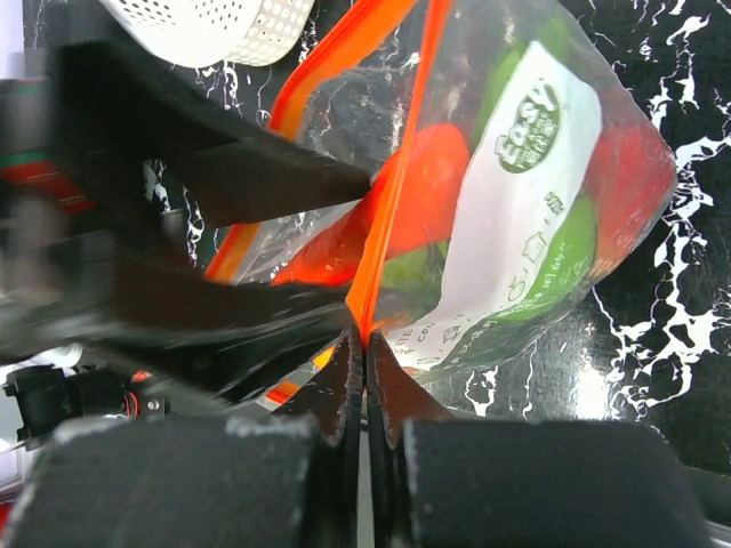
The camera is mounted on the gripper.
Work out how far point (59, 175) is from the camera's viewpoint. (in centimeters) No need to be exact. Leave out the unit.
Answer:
11
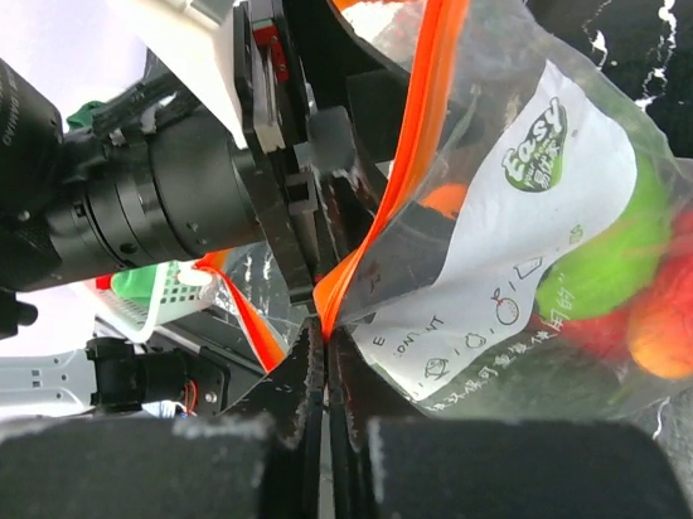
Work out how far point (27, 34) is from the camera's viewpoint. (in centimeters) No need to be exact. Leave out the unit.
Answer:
71
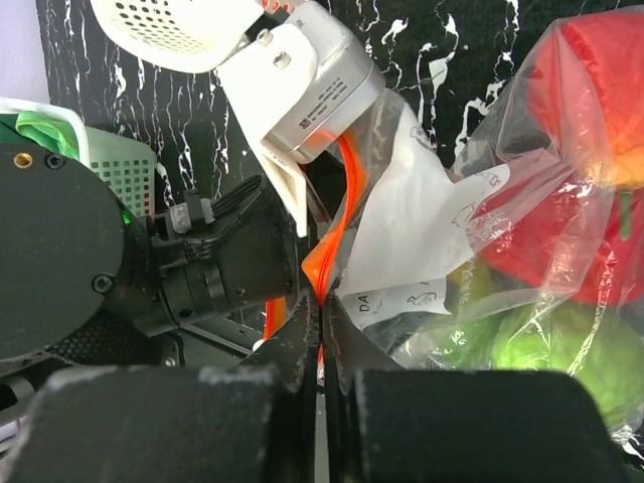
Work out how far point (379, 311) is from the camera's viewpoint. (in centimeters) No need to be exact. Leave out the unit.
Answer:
15
